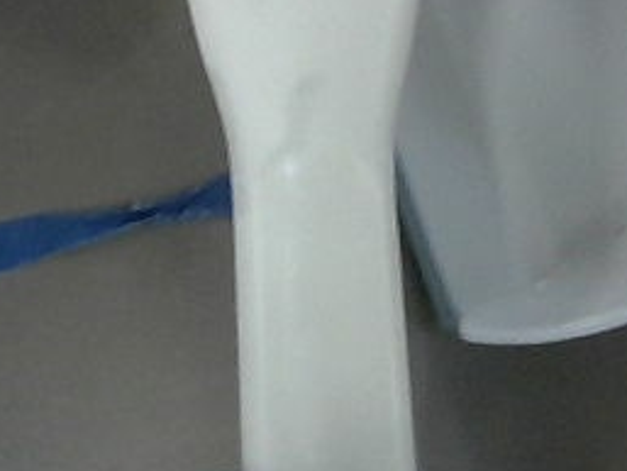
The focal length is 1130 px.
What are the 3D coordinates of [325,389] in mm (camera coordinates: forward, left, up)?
(153, -2, -20)

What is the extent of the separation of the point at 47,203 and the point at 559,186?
112 mm

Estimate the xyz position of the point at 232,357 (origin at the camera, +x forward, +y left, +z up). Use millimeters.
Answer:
(239, 17, -25)

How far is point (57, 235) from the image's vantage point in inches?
9.12

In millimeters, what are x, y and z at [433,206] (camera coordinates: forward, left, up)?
(247, -26, 6)

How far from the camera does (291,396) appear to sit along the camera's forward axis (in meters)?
0.153

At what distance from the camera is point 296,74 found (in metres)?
0.160

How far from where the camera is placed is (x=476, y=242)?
0.249m

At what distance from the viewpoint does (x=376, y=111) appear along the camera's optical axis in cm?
16.1

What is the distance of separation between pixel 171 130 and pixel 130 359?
0.159 feet

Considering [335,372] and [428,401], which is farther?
[428,401]

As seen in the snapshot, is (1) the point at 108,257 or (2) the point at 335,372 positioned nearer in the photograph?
(2) the point at 335,372

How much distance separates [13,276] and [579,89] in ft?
0.426

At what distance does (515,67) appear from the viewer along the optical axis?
0.251 meters

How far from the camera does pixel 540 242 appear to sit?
25.3 centimetres

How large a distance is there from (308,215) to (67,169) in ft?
0.299

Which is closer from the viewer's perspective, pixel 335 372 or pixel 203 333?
pixel 335 372

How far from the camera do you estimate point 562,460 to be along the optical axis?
0.255m

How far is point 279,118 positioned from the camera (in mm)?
160

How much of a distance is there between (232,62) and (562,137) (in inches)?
4.45

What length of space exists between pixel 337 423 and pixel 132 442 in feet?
0.306
